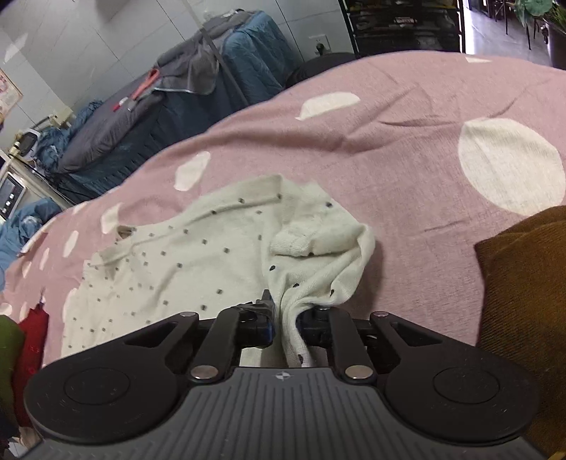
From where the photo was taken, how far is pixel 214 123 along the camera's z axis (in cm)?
79.0

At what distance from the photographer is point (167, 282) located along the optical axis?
8.26 inches

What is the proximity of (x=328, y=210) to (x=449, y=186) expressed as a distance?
0.075 metres

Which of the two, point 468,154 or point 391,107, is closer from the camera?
point 468,154

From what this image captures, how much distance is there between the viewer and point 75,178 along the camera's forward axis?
1193mm

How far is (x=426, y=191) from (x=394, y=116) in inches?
2.73

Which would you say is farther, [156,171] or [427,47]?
[427,47]

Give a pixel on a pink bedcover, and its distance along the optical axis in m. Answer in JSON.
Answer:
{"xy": [406, 148], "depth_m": 0.143}

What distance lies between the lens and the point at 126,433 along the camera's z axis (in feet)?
0.102

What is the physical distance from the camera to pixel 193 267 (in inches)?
8.12

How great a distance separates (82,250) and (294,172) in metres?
0.464

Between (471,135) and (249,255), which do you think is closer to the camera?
(471,135)

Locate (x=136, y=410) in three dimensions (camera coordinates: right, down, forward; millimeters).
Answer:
(-31, 37, 40)

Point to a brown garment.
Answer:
(523, 293)

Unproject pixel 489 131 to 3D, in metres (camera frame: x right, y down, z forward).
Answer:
(0.114, -0.057, 0.107)

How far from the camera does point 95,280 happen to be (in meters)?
0.298

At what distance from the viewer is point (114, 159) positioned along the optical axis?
3.254 feet

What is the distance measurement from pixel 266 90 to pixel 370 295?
0.870 meters

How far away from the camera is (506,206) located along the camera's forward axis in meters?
0.091
